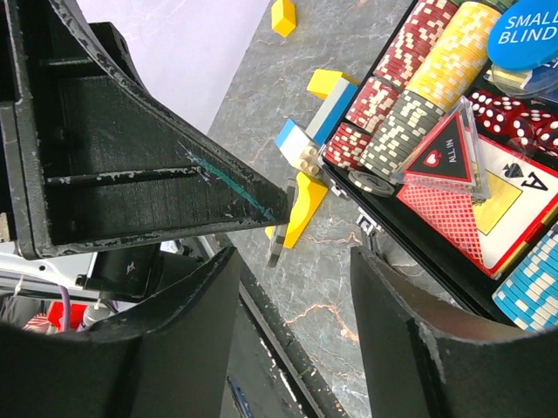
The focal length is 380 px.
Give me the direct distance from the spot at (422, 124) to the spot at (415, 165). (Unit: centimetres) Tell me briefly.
The distance from the spot at (422, 124) to the spot at (415, 165) is 3.1 cm.
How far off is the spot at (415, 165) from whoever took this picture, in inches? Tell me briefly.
From the lens, the spot at (415, 165) is about 9.9 in away.
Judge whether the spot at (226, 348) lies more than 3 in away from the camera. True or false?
true
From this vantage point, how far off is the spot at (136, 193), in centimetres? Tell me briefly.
The spot at (136, 193) is at a depth of 13.6 cm.
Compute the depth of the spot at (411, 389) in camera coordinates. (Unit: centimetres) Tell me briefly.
The spot at (411, 389) is at a depth of 6.7 cm.
